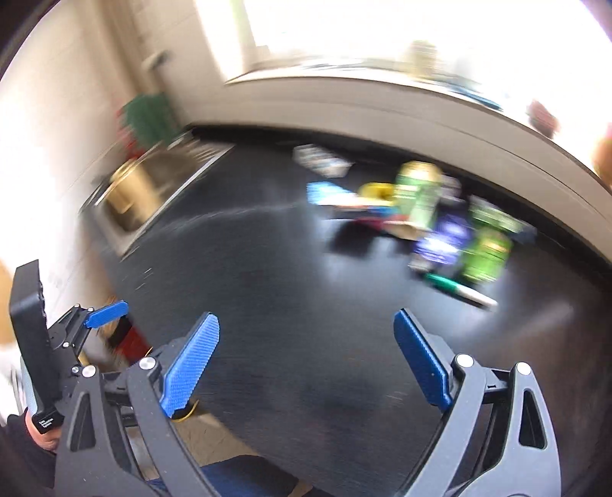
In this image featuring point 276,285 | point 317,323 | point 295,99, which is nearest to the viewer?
point 317,323

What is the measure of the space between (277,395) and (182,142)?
704mm

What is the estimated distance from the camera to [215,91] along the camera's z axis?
504 millimetres

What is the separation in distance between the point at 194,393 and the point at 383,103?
1.755ft

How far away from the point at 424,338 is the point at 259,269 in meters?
0.276

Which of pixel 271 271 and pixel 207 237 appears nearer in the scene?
pixel 271 271

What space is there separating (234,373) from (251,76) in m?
0.606

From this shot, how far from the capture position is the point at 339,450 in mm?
186

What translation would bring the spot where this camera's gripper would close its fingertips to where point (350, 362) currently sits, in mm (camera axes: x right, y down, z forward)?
(48, 91, 116)

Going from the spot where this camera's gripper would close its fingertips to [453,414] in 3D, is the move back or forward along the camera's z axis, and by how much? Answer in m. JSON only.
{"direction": "back", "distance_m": 0.084}

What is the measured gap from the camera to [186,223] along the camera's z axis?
42.2cm

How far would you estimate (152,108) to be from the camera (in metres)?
0.477

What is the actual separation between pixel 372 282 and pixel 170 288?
31.5cm

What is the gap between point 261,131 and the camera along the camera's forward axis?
54.2 cm

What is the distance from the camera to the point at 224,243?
0.375m

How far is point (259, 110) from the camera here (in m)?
0.498

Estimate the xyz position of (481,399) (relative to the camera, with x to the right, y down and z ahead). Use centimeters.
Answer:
(5.5, 4.7, 4.7)

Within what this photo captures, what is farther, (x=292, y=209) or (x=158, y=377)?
(x=292, y=209)

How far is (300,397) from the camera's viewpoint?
230 mm

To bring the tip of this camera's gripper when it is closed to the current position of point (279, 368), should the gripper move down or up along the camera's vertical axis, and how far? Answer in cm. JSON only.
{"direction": "down", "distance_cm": 10.2}

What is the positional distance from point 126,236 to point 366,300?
53.8 cm

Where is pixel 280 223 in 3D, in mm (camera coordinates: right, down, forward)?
(-44, -44, 379)

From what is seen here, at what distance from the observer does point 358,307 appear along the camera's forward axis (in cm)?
28.1

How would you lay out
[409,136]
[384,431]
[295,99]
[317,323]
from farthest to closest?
[295,99] > [409,136] > [317,323] > [384,431]

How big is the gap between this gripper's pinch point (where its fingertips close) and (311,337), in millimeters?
155

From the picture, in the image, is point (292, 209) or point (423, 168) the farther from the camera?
point (292, 209)

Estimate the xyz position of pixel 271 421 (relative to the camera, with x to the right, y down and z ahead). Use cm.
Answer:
(-4.2, 19.5, 21.6)
